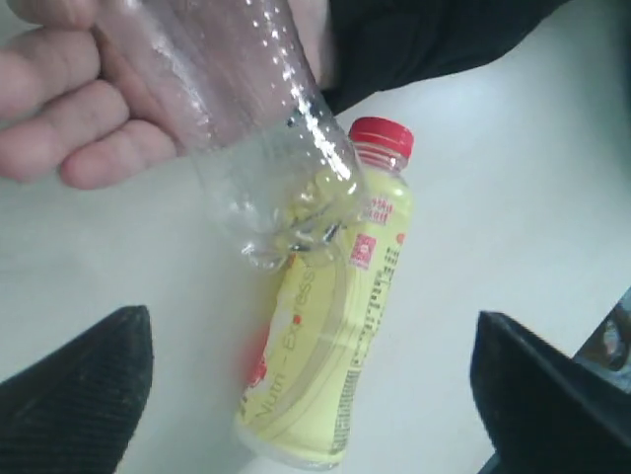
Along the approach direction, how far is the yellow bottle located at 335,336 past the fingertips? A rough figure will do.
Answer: 5 in
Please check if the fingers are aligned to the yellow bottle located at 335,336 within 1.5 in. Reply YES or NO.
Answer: NO
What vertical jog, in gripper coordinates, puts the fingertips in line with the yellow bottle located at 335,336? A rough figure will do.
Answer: 3 in down
